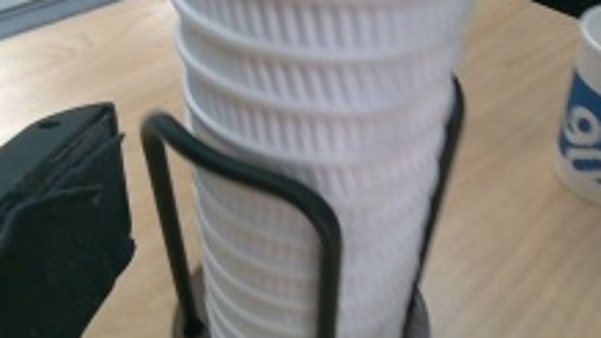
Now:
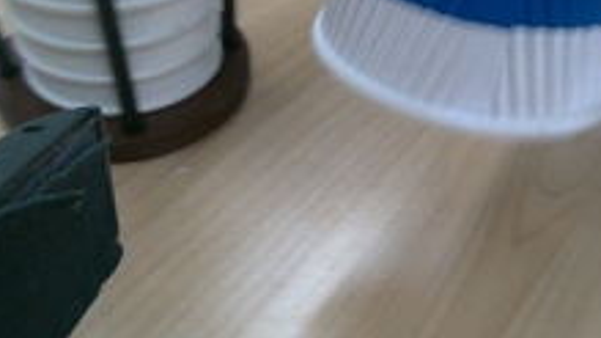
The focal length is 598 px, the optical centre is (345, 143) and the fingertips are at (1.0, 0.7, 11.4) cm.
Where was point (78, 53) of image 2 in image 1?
[282, 336]
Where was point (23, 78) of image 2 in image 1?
[207, 332]
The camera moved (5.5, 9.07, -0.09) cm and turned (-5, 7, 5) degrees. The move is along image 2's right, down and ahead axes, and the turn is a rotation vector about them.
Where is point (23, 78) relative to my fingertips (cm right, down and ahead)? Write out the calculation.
Match in image 1: (207, 332)
Lens distortion: small
Corrected for the turn = (207, 332) rotated by (5, -7, -5) degrees = (147, 296)
Parallax in y = 296 − 78 = 218 px
Pixels from centre = 296 − 143 = 153 px
Depth = (focal length × move down − pixels from centre × move ahead) ÷ parallax = (598 × 9.07 − 153 × (-0.09)) ÷ 218 = (5423.86 − (-13.77)) ÷ 218 = 5437.63 ÷ 218 = 24.9 cm
Right of the camera = (x − centre x) × depth ÷ focal length = (23 − 345) × 24.9 ÷ 598 = -13.4 cm
Down from the camera = (y − centre y) × depth ÷ focal length = (78 − 143) × 24.9 ÷ 598 = -2.7 cm
Offset = (right, down, depth) − fingertips = (-13.4, -2.7, 24.9) − (1.0, 0.7, 11.4) = (-14.4, -3.4, 13.5) cm
Is that point where the fingertips would close? no
